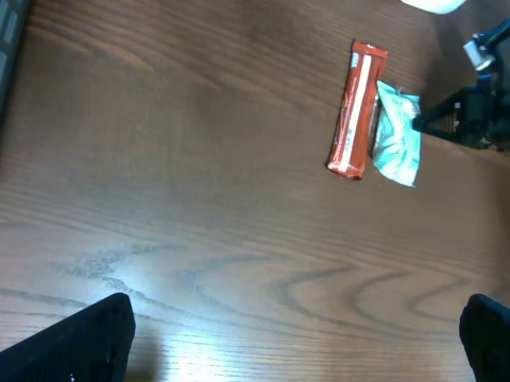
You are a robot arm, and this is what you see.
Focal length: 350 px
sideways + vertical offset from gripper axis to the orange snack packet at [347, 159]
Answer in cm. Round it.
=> 7 centimeters to the right / 9 centimeters down.
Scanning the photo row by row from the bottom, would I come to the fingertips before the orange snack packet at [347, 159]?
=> Yes.
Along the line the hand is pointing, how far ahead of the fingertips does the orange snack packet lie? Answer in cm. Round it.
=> 34 centimeters.
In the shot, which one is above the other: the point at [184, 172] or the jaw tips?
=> The point at [184, 172].
